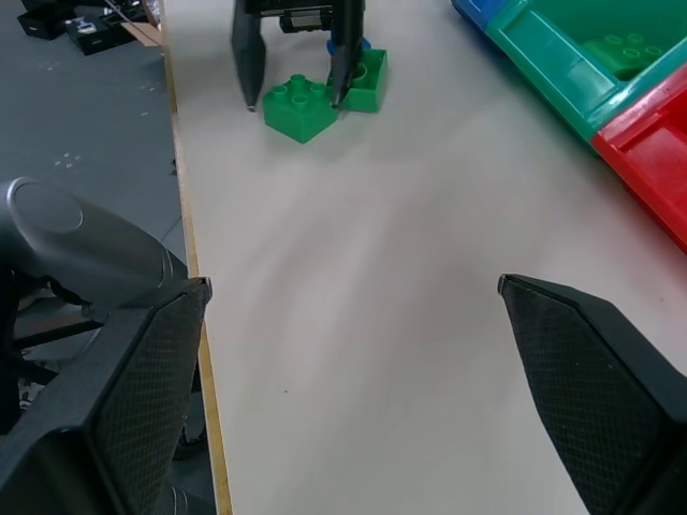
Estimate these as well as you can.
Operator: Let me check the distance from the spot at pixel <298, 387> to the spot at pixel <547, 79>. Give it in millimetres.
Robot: 212 millimetres
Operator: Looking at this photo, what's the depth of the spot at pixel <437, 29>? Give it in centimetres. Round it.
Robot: Close to 33 centimetres.
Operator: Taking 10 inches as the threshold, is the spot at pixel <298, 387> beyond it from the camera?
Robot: nope
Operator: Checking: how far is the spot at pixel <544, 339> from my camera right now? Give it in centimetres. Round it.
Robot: Maybe 8 centimetres.
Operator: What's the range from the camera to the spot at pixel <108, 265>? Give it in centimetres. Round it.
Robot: It's 38 centimetres away.
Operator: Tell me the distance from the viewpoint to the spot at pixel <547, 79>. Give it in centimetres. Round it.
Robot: 23 centimetres.
